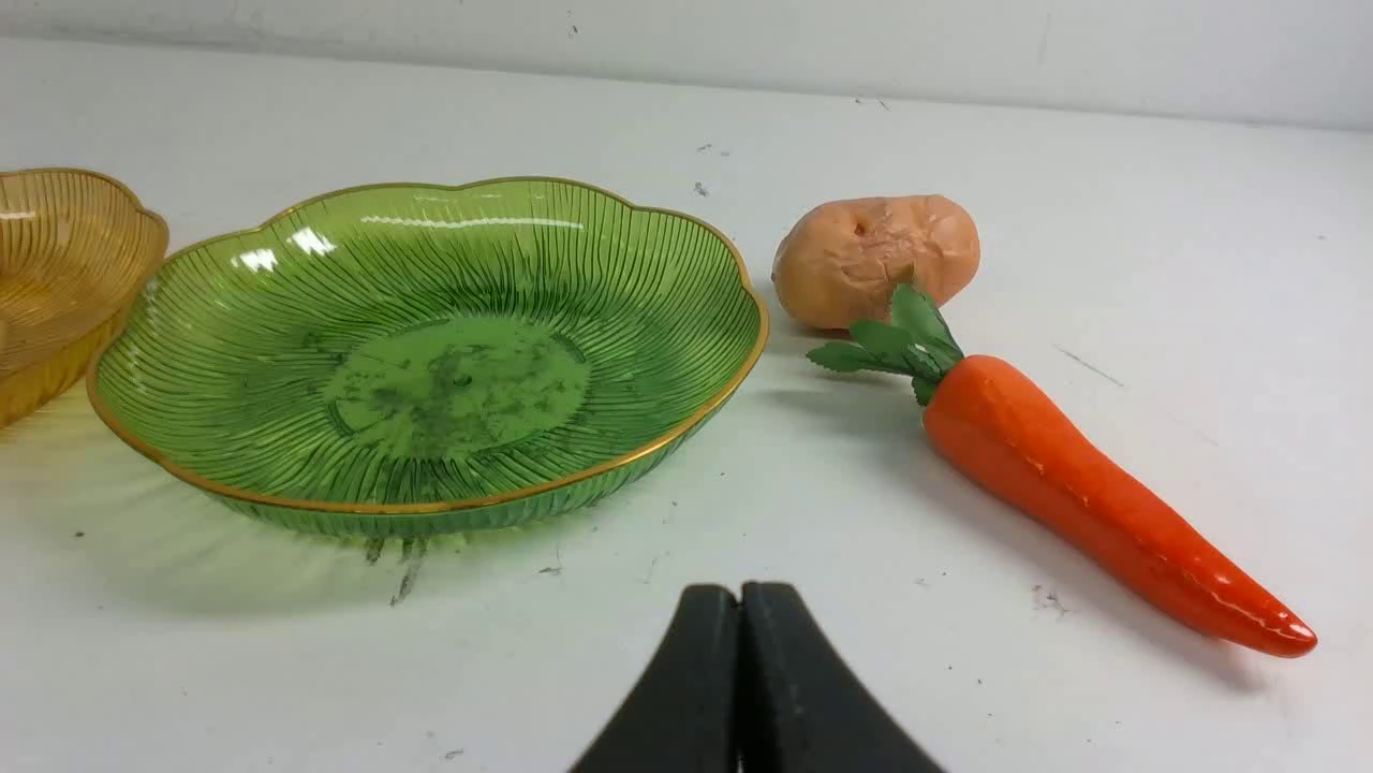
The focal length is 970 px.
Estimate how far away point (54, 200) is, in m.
0.463
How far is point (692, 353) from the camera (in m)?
0.406
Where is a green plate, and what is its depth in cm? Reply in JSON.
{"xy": [412, 363], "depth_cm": 41.8}
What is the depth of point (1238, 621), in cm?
28.8
